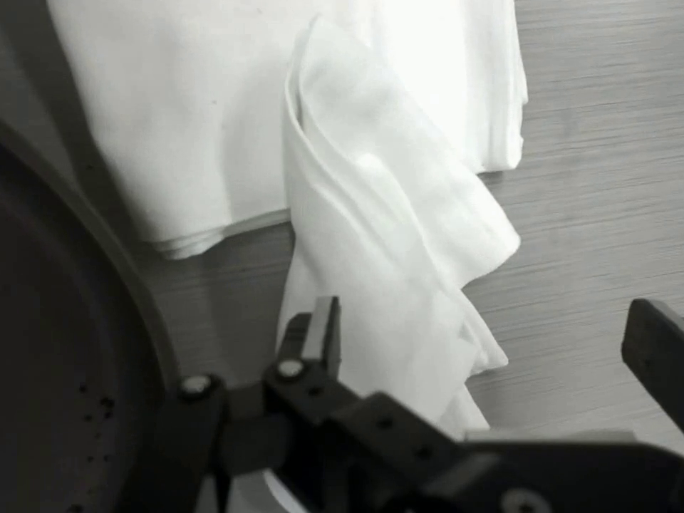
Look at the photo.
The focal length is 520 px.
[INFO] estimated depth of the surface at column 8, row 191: 24.0 cm
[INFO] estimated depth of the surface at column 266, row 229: 26.1 cm
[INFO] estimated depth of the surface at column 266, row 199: 24.8 cm
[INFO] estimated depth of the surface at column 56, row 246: 24.9 cm
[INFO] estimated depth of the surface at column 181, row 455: 8.9 cm
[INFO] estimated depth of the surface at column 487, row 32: 23.8 cm
